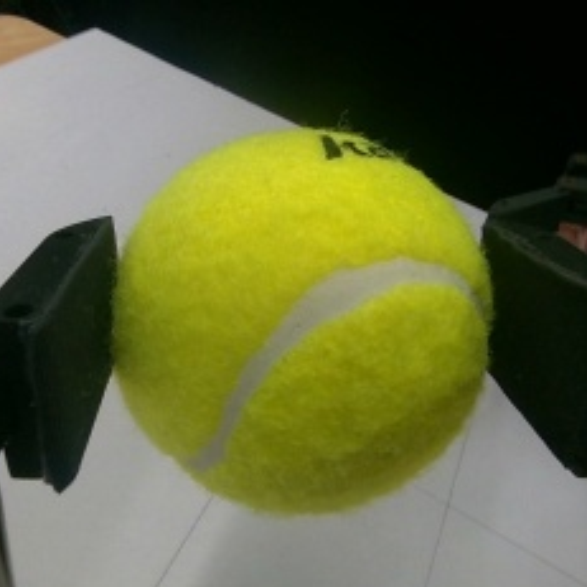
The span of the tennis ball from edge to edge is 5.4 cm.
